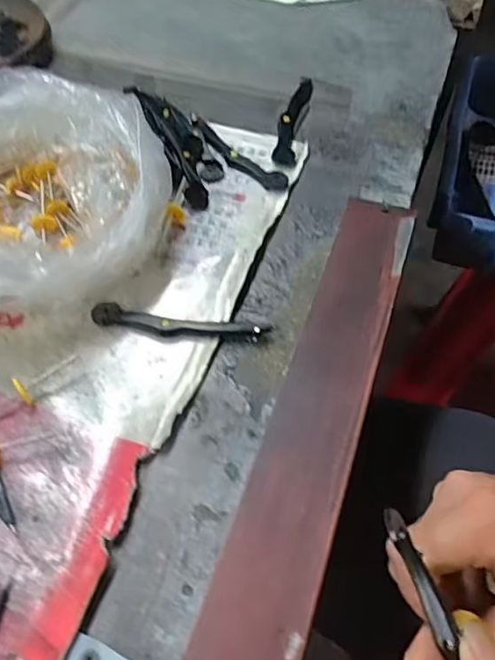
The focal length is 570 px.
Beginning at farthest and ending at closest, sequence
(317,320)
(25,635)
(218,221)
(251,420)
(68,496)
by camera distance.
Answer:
(218,221)
(317,320)
(251,420)
(68,496)
(25,635)

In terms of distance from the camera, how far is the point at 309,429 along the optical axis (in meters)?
0.320

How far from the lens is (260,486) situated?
30.0 centimetres

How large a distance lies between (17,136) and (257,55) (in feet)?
0.779

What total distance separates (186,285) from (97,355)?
7.6 cm

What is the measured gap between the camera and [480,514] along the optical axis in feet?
0.801

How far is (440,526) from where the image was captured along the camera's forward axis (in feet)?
0.803

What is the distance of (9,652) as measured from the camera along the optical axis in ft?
0.825

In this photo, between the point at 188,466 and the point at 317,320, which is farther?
the point at 317,320

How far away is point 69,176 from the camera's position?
0.388 metres

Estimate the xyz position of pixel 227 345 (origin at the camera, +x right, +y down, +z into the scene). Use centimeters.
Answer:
(-1.3, 1.0, 34.8)

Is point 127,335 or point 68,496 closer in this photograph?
point 68,496

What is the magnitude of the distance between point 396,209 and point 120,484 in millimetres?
266

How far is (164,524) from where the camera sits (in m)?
0.289

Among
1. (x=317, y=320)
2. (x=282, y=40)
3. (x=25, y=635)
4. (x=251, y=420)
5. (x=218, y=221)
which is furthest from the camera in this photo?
(x=282, y=40)

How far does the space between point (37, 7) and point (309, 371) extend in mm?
433

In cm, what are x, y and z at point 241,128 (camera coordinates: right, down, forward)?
(-0.6, -16.1, 46.1)

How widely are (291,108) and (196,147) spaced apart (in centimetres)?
9.7

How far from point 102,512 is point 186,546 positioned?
47 mm

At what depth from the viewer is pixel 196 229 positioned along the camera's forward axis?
401mm

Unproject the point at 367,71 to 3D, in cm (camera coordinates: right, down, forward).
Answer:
(10.2, -22.1, 50.0)

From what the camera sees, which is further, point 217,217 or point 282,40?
point 282,40

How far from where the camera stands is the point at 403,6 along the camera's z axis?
0.578 m
